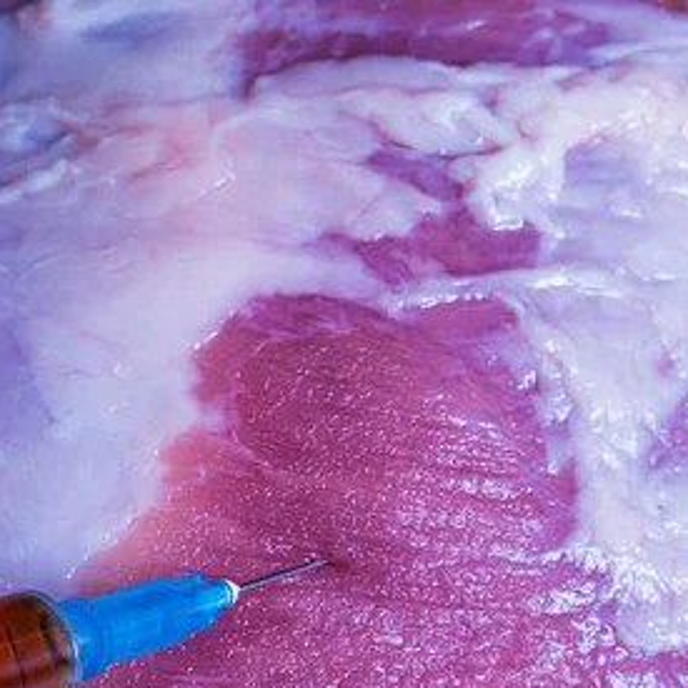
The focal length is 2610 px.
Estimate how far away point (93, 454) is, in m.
0.32
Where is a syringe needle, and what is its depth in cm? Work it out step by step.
Location: (281, 574)
Endpoints: (236, 586), (323, 561)
Size in pixels = √((323 − 236)² + (586 − 561)²) = 91 px
True size ≈ 1.1 cm
Distance from the camera = focal length × true size ÷ size in pixels = 2610 × 1.1 ÷ 91 = 31.5 cm
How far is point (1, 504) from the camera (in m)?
0.31
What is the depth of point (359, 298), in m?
0.33
